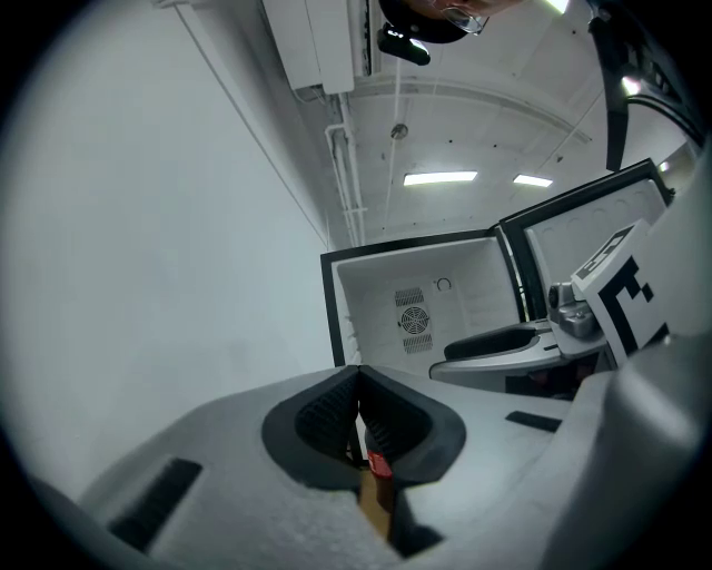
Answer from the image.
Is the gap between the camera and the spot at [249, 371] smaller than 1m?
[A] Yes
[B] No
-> [A]
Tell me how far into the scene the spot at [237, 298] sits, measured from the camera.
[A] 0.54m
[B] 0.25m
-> [A]
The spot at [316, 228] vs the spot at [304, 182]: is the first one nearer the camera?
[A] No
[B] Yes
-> [A]
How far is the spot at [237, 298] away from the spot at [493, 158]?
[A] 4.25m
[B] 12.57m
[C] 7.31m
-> [A]
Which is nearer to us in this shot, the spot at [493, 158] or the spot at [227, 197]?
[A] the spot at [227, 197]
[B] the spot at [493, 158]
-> [A]
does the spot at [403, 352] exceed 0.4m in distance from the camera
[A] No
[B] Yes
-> [B]
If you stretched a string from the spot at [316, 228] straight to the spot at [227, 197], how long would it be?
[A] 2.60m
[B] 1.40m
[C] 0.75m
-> [B]
